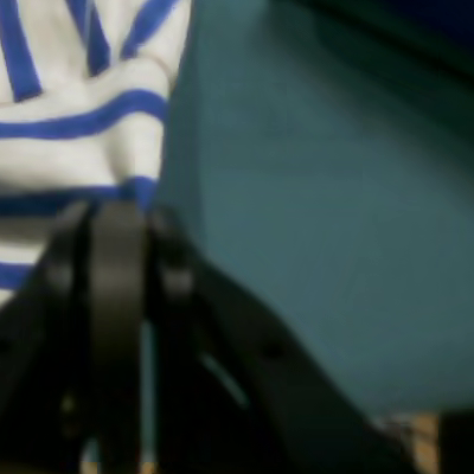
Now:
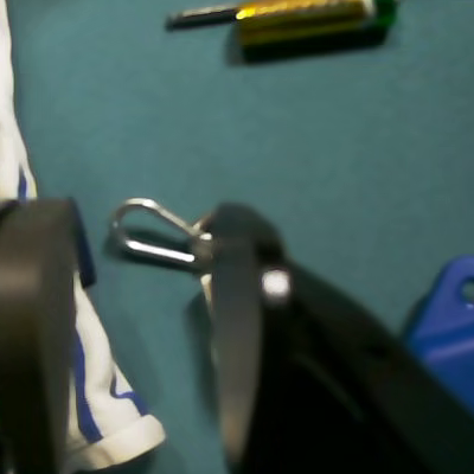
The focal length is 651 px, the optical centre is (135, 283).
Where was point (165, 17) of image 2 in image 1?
out of view
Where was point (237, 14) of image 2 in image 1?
out of view
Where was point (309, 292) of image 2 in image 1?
on the gripper
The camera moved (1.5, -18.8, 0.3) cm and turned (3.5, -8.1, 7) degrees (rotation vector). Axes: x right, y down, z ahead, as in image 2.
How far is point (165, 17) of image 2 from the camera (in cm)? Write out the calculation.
Match in image 1: out of view, so can't triangulate
Depth ≈ 22.7 cm
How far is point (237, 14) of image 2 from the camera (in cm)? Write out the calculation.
Match in image 1: out of view, so can't triangulate
Depth ≈ 22.0 cm
